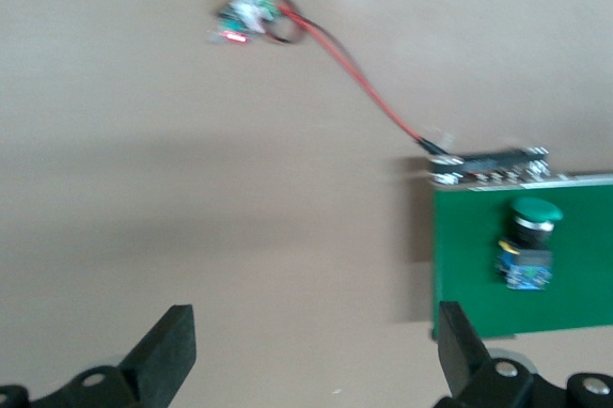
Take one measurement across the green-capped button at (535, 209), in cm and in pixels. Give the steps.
Actual size ≈ 4.6 cm
Opposite edges: (512, 205), (562, 215)
Size in the image = √((562 - 512)² + (215 - 205)²) = 51 px
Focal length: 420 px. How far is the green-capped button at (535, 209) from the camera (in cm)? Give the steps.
Distance = focal length × actual size / size in the image = 420 × 4.6 / 51 = 37.9 cm
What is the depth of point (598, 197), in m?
0.381
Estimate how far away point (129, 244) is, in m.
0.422
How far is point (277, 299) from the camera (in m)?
0.447
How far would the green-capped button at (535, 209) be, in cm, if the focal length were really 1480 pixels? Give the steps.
Distance = focal length × actual size / size in the image = 1480 × 4.6 / 51 = 133.5 cm
